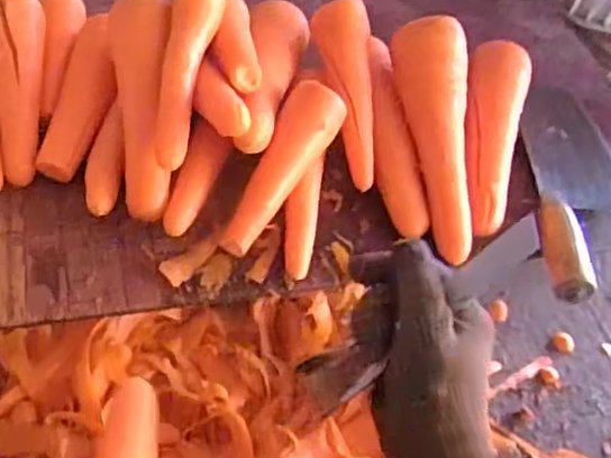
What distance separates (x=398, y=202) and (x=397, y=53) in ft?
0.469

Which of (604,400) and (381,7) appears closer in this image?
(381,7)

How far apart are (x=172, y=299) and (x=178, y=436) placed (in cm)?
12.4

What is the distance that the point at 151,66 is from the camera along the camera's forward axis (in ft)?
1.735

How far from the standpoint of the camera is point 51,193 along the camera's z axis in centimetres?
52.7

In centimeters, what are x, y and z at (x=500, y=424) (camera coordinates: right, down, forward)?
(23.2, 23.6, 88.3)

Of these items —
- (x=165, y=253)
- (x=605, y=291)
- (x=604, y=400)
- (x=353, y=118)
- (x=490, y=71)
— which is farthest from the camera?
(x=605, y=291)

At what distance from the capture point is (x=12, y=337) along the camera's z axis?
1.695 feet

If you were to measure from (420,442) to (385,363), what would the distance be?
0.148 feet

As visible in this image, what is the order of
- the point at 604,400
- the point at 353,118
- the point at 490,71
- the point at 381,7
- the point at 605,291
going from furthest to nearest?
the point at 605,291 → the point at 604,400 → the point at 381,7 → the point at 490,71 → the point at 353,118

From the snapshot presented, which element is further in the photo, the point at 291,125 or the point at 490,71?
the point at 490,71

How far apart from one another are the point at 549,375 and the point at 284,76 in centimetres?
58.1

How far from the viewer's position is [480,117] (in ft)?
2.054

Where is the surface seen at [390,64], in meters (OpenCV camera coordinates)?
(0.075, -0.149, 0.616)

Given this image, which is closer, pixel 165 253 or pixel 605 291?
pixel 165 253

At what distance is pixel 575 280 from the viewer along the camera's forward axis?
1.803ft

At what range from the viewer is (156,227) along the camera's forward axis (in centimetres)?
52.7

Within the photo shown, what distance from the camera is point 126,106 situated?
52.9cm

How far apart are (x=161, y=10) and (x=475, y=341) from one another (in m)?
0.350

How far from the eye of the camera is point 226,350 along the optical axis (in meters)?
0.579

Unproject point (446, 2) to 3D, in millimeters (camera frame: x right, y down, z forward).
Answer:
(162, -264, 795)

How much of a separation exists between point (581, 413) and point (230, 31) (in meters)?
0.670

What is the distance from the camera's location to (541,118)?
67.4cm
